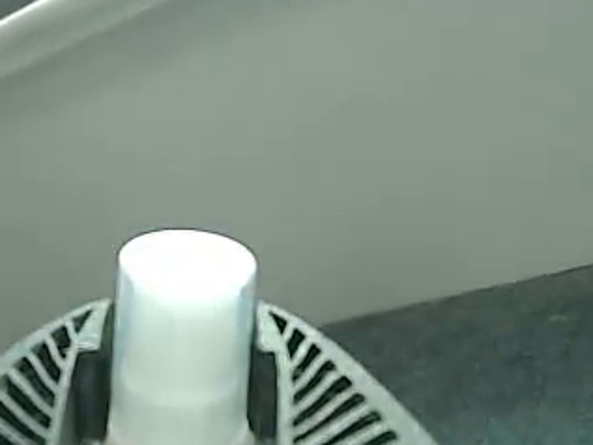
Depth to point <412, 148>, please. Report lengths in centimetres. No need to be exact.
Answer:
47 cm.
What's the camera's distance to point <126, 32>, in centimetres? No need to be exact.
Answer:
47 cm.
please estimate depth for point <64, 376>
Report lengths in centimetres. No need to be exact.
Answer:
11 cm.
From the camera's point of view, is point <36, 389> more than 5.3 cm away? Answer yes or no.
Answer:
Yes.
